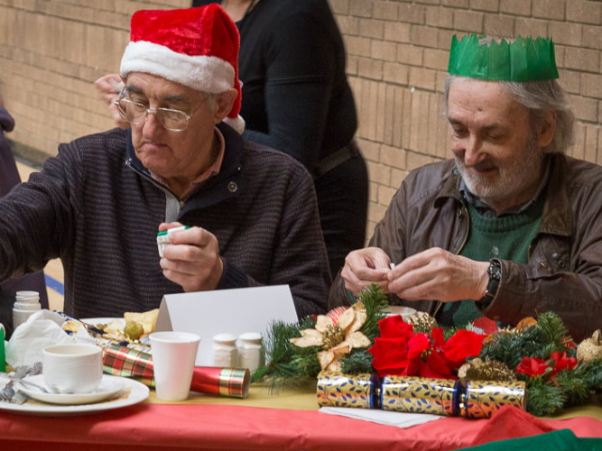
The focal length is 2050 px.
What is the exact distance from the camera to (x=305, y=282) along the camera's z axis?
18.7 feet

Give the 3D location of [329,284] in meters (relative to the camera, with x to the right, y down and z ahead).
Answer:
(0.08, 0.17, 5.95)

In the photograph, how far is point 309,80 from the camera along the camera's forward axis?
651cm

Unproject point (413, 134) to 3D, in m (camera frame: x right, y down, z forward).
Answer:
(0.68, -0.54, 12.31)

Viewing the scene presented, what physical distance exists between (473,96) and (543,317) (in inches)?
61.0

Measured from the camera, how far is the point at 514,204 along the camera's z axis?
19.4 feet

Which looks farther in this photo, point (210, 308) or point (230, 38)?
point (230, 38)

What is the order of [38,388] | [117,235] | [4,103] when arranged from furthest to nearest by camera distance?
[4,103], [117,235], [38,388]

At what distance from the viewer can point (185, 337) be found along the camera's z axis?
160 inches

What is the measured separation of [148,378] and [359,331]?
1.62 ft

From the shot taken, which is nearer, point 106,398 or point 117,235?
point 106,398

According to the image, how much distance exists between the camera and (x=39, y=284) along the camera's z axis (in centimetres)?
778

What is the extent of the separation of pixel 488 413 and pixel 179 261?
52.9 inches

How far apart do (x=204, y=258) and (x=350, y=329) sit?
737mm

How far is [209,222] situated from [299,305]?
0.36m

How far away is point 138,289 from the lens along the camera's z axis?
223 inches

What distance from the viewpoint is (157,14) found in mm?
5676

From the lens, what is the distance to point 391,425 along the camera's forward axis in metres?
3.79

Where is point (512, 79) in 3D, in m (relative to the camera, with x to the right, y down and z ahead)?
(0.59, -0.41, 5.75)

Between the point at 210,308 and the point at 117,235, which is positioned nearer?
the point at 210,308

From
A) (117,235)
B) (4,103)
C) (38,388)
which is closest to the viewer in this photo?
(38,388)

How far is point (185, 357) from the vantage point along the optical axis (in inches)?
155

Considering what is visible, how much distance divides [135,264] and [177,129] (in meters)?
0.45
